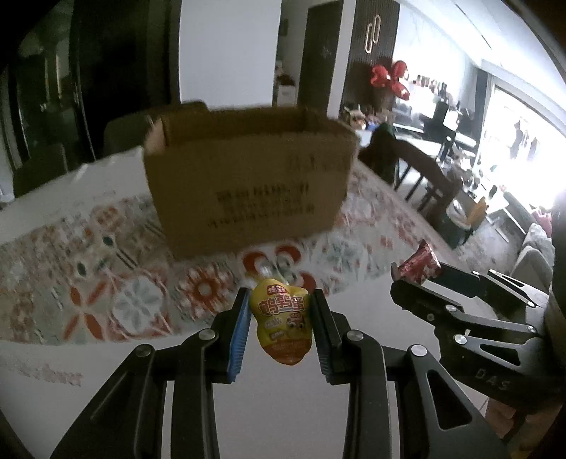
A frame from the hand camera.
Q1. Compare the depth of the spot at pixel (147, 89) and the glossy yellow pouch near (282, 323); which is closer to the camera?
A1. glossy yellow pouch near (282, 323)

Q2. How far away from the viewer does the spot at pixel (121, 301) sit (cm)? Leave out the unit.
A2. 20.6

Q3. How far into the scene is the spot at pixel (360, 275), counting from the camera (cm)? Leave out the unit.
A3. 26.7

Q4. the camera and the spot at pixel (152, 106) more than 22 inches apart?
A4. yep

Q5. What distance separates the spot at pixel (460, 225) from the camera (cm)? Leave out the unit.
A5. 123.9

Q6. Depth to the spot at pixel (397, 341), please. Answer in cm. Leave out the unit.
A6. 20.4

